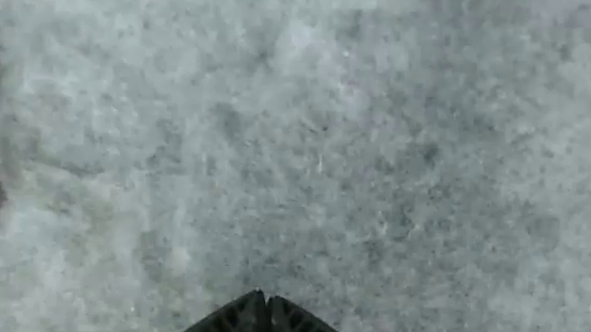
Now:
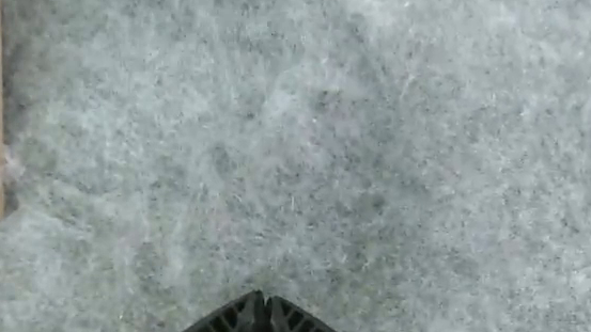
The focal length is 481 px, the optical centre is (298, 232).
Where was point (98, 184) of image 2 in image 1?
[91, 162]
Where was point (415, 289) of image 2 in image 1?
[474, 256]
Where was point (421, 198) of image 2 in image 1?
[488, 142]
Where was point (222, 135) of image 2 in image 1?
[229, 86]
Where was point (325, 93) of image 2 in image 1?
[359, 13]
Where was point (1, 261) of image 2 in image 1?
[2, 257]
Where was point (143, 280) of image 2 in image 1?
[152, 268]
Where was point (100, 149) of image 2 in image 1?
[88, 120]
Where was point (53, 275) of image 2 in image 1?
[58, 269]
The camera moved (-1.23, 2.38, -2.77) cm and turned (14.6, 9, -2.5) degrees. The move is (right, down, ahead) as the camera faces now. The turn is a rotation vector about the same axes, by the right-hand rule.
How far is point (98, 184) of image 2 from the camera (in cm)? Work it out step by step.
In image 1: (91, 162)
Lens distortion: small
With the camera's turn undone = (91, 162) rotated by (-14.6, -9, 2.5) degrees = (-3, 273)
Disparity in x = -3 - 98 = -101 px
Pixels from centre = -3 - 298 = -301 px
Depth = (focal length * move right - pixels from centre * move ahead) / disparity = (481 * (-1.23) - (-301) * (-2.77)) / (-101) = (-591.63 - 833.77) / (-101) = -1425.4 / (-101) = 14.1 cm
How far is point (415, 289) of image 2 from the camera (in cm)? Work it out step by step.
In image 1: (474, 256)
Lens distortion: small
With the camera's turn undone = (474, 256) rotated by (-14.6, -9, 2.5) degrees = (394, 386)
Disparity in y = 386 - 289 = 97 px
Pixels from centre = 386 - 232 = 154 px
Depth = (focal length * move down - pixels from centre * move ahead) / disparity = (481 * 2.38 - 154 * (-2.77)) / 97 = (1144.78 - (-426.58)) / 97 = 1571.36 / 97 = 16.2 cm
